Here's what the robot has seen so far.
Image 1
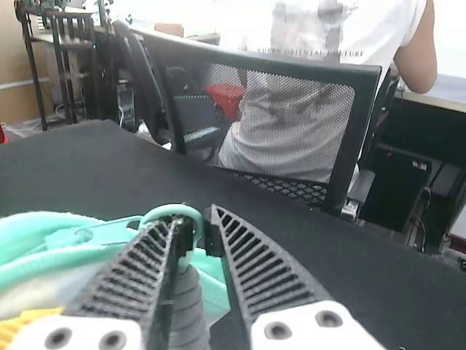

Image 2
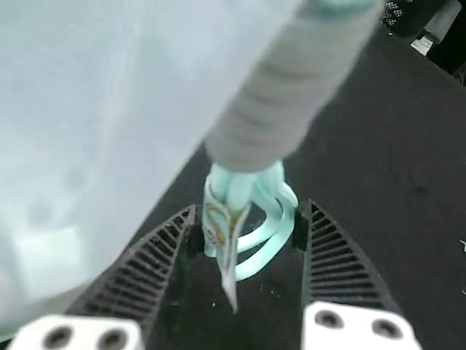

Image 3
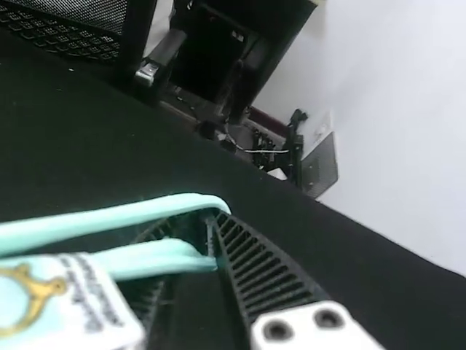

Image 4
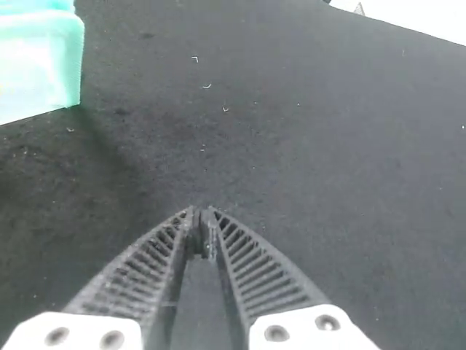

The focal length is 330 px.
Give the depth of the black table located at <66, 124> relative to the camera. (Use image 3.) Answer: 29.9 centimetres.
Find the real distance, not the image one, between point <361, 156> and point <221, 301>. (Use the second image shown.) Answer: 15.8 centimetres.
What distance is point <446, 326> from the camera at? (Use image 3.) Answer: 35.0 centimetres.
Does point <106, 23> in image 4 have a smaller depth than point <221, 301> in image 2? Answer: No.
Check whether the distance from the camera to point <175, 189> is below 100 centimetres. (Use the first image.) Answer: Yes.
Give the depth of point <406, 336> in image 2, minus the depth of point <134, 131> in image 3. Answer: -25.8 centimetres.
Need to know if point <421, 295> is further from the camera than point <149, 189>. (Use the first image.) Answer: No.
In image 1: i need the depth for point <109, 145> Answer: 63.4 centimetres.
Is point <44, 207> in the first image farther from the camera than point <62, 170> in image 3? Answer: Yes.
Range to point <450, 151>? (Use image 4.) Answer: 28.0 centimetres.
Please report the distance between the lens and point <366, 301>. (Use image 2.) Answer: 8.3 centimetres.
